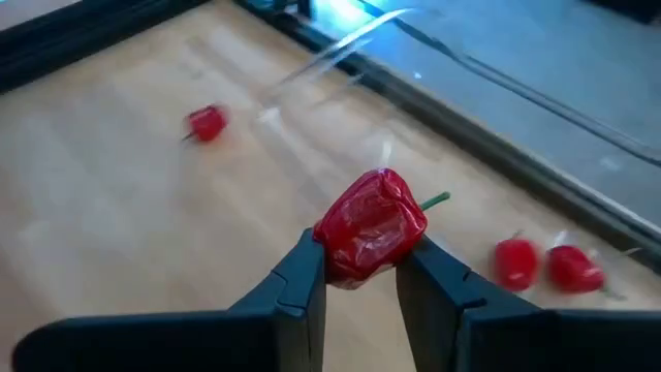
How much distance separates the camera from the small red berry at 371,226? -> 93 mm or so.
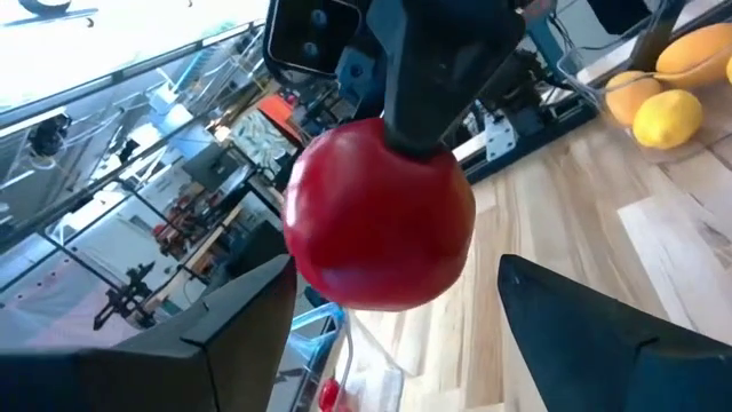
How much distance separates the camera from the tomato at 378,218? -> 112 mm or so.
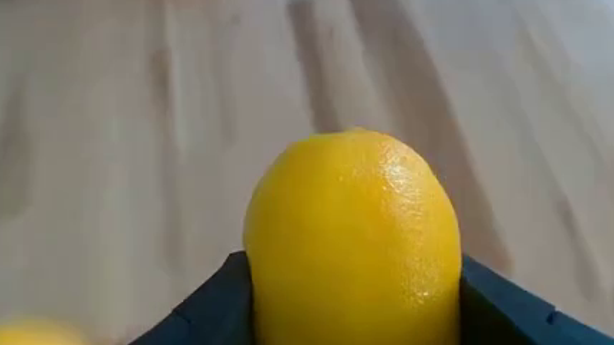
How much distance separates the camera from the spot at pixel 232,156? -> 287 mm or so.
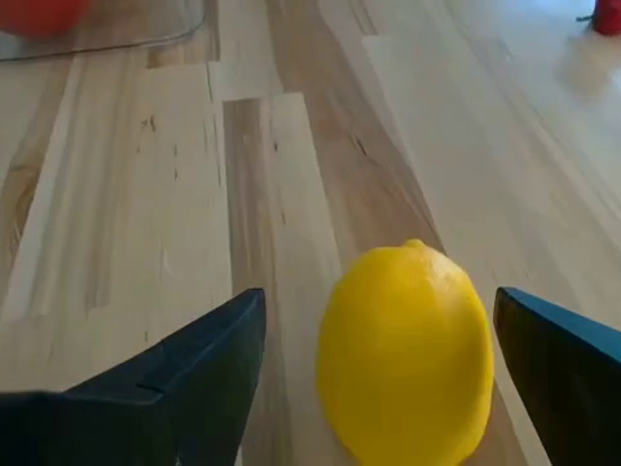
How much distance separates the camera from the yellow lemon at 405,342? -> 103 mm or so.
